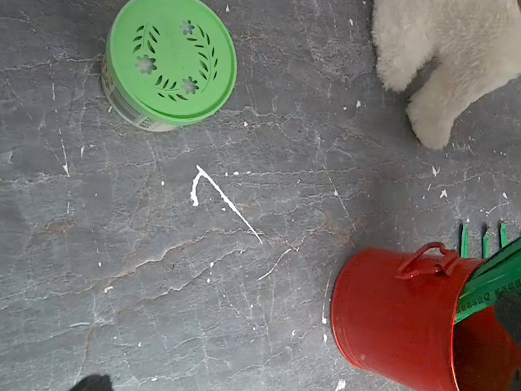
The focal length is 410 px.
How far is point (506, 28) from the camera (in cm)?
31.4
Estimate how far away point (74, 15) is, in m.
0.239
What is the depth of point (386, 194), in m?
0.369
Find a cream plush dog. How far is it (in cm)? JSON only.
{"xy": [459, 6], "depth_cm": 31.9}
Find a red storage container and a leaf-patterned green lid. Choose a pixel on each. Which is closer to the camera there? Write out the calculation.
Red storage container: pixel (389, 318), depth ≈ 27.4 cm
Leaf-patterned green lid: pixel (169, 52), depth ≈ 22.0 cm
Comparison: 22.0 < 27.4
Closer: leaf-patterned green lid
